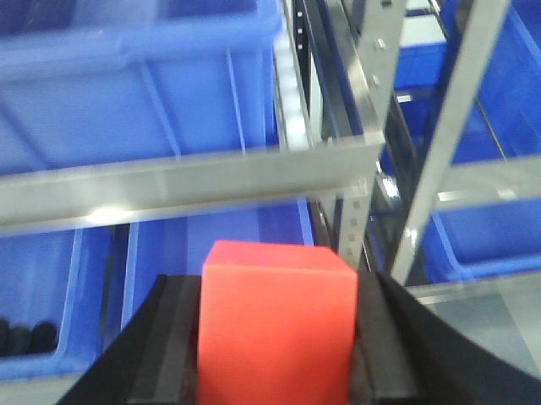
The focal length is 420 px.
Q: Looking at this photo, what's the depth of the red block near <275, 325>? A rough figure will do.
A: Somewhere near 9 centimetres.
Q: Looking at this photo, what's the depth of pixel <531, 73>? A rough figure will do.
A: Somewhere near 67 centimetres.
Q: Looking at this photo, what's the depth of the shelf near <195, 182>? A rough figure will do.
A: Somewhere near 47 centimetres.
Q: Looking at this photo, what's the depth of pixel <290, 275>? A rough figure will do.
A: Somewhere near 9 centimetres.
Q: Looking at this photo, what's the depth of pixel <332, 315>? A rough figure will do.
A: Somewhere near 9 centimetres.
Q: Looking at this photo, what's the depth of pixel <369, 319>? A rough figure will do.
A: Somewhere near 9 centimetres.
